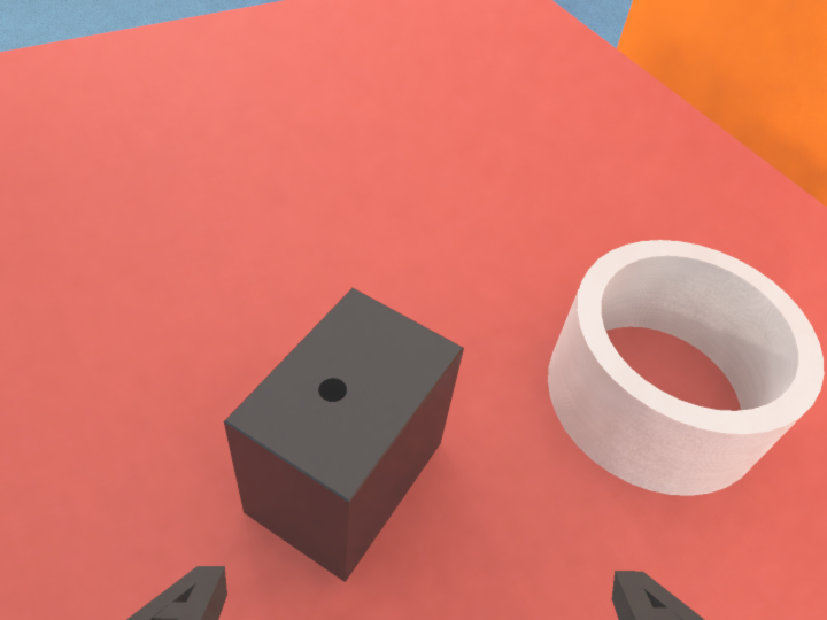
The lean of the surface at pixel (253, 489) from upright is 0 degrees.
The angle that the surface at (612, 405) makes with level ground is 90 degrees.
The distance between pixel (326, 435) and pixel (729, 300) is 0.19 metres.
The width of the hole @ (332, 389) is 0.01 metres.
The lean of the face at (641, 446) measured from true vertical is 0 degrees.
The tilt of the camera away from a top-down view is 40 degrees.
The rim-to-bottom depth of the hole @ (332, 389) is 0.01 metres.
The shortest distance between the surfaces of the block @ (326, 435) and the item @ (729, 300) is 0.05 metres.
